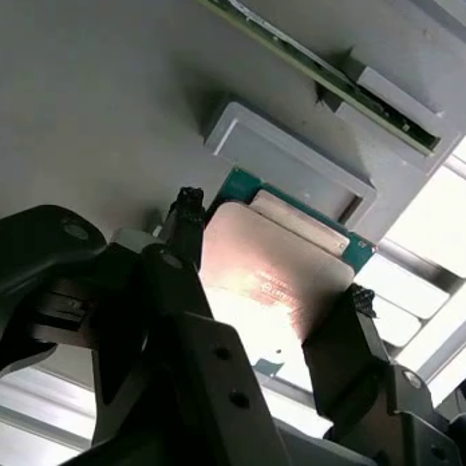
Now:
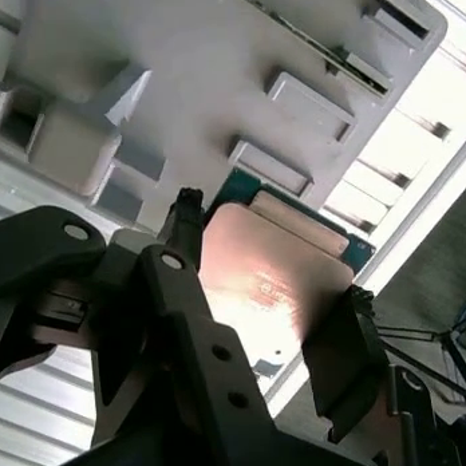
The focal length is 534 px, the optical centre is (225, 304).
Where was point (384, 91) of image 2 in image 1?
[430, 141]
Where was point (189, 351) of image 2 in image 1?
on the gripper
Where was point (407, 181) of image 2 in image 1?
[456, 282]
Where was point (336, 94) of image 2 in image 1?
[336, 144]
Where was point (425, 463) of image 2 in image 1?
on the gripper
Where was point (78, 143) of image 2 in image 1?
out of view
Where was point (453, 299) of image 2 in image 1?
out of view
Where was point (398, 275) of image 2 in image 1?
hidden
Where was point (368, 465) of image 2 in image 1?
on the gripper
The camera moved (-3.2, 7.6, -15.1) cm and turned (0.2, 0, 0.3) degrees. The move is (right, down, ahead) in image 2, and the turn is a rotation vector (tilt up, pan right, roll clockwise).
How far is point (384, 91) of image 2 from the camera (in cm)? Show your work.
In image 1: (430, 141)
Lens distortion: small
With the camera's turn undone = (430, 141) rotated by (-0.2, 0, -0.3) degrees = (429, 142)
Parallax in y = 142 - 91 = 51 px
Pixels from centre = 142 - 304 = -162 px
Depth = (focal length * move down - pixels from centre * move ahead) / parallax = (534 * 7.6 - (-162) * (-15.1)) / 51 = (4058.4 - 2446.2) / 51 = 1612.2 / 51 = 31.6 cm
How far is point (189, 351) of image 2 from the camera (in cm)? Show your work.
In image 1: it moves with the camera, so can't triangulate
Estimated depth ~ 8.3 cm
